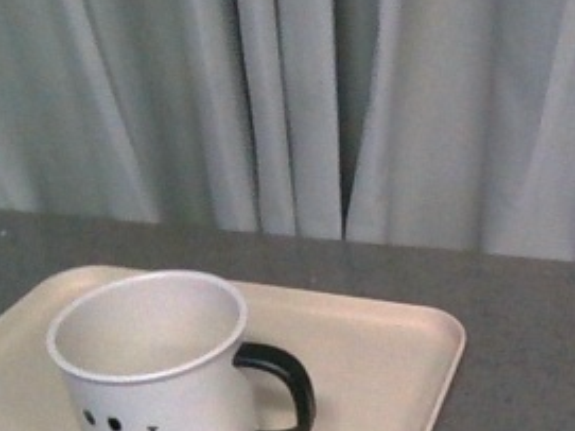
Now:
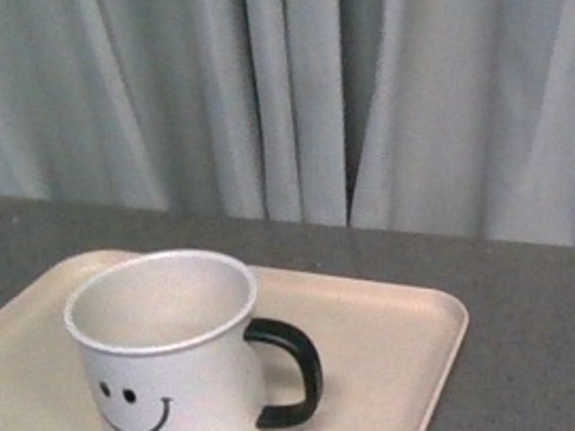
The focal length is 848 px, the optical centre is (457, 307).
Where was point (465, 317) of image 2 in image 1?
[463, 336]
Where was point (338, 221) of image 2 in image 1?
[333, 234]
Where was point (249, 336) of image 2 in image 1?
[238, 361]
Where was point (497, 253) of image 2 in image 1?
[495, 268]
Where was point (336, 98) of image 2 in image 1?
[330, 109]
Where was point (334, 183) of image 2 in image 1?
[329, 195]
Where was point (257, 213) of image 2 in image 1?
[251, 225]
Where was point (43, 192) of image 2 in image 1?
[32, 203]
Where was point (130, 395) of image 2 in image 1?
[115, 424]
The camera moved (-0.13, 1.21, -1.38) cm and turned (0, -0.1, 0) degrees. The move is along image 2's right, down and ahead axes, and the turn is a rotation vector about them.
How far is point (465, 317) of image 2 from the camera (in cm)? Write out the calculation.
In image 1: (463, 336)
Lens distortion: small
Without the rotation = (463, 336) rotated by (0, 0.1, 0) degrees = (464, 336)
Shift in y = 336 - 317 = 19 px
Pixels from centre = 336 - 307 = 29 px
Depth = (focal length · move down - pixels from centre · move ahead) / shift = (848 · 1.21 - 29 · (-1.38)) / 19 = (1026.08 - (-40.02)) / 19 = 1066.1 / 19 = 56.1 cm
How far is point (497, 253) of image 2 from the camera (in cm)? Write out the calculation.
In image 1: (495, 268)
Lens distortion: small
Without the rotation = (495, 268) rotated by (0, 0.1, 0) degrees = (496, 268)
Shift in y = 268 - 253 = 15 px
Pixels from centre = 268 - 307 = -39 px
Depth = (focal length · move down - pixels from centre · move ahead) / shift = (848 · 1.21 - (-39) · (-1.38)) / 15 = (1026.08 - 53.82) / 15 = 972.26 / 15 = 64.8 cm
